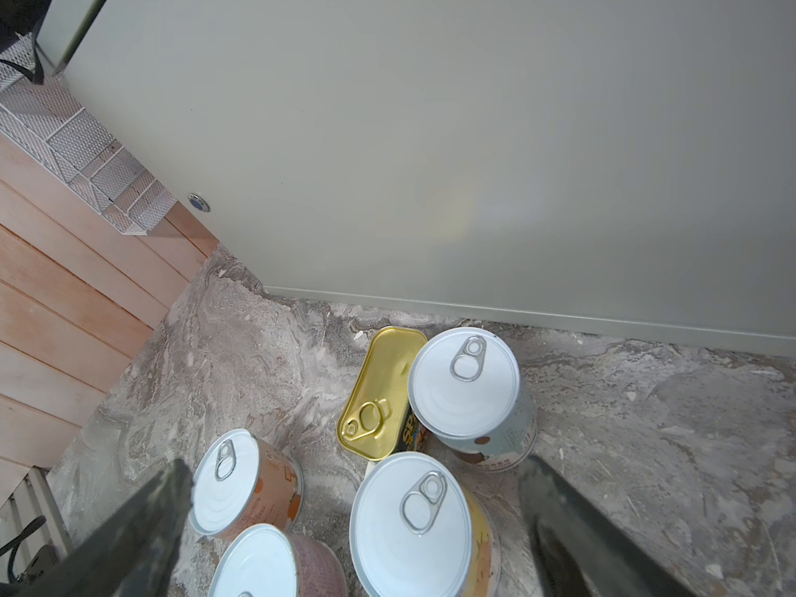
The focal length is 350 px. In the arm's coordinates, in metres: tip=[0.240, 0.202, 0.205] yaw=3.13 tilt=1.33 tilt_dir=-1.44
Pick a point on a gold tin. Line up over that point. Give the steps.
Gold tin: at (380, 428)
Going straight down, the gripper lands at: (516, 586)
Offset right in the image ~ -0.058 m
Offset up in the image ~ 0.084 m
Image right, in the arm's axes = (cos(yaw), sin(yaw)) = (cos(3.13), sin(3.13)) = (-1.000, 0.012)
Image up, in the arm's axes = (-sin(yaw), cos(yaw)) = (-0.012, -1.000)
Move = offset right * image right + offset up * image up = -0.058 * (-1.000, 0.012) + 0.084 * (-0.012, -1.000) = (0.057, -0.085) m
New position = tip + move = (0.240, 0.202) + (0.057, -0.085) = (0.297, 0.117) m
Length of the move = sqrt(0.057**2 + (-0.085)**2) = 0.102 m
Lined up before the move (within 0.02 m)? 0.102 >= 0.02, so no
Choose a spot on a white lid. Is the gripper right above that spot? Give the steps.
White lid: at (405, 563)
Going straight down, the gripper lands at: (516, 586)
Offset right in the image ~ -0.044 m
Offset up in the image ~ 0.006 m
Image right, in the arm's axes = (cos(yaw), sin(yaw)) = (cos(3.13), sin(3.13)) = (-1.000, 0.012)
Image up, in the arm's axes = (-sin(yaw), cos(yaw)) = (-0.012, -1.000)
Move = offset right * image right + offset up * image up = -0.044 * (-1.000, 0.012) + 0.006 * (-0.012, -1.000) = (0.044, -0.007) m
New position = tip + move = (0.240, 0.202) + (0.044, -0.007) = (0.284, 0.195) m
Length of the move = sqrt(0.044**2 + (-0.007)**2) = 0.045 m
Lined up (within 0.02 m)? 0.045 >= 0.02, so no
